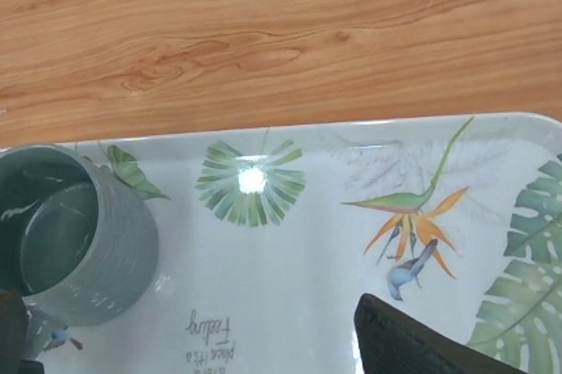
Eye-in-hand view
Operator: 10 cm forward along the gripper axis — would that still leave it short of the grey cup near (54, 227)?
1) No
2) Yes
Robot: 2) Yes
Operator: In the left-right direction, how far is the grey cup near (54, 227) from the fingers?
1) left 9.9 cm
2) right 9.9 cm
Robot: 1) left 9.9 cm
